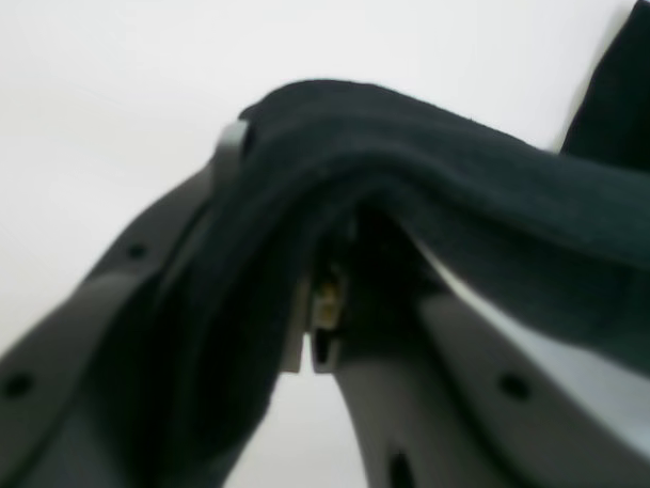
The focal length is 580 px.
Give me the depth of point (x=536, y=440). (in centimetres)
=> 6 centimeters
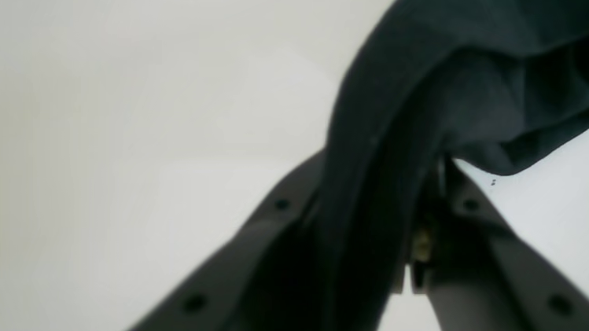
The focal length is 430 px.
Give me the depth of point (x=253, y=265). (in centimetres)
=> 7 centimeters
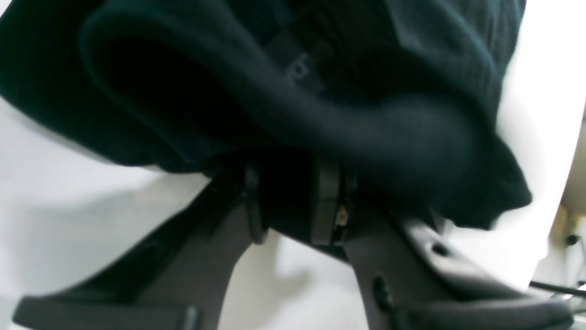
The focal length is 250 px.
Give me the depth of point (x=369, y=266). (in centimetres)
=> 8 centimeters
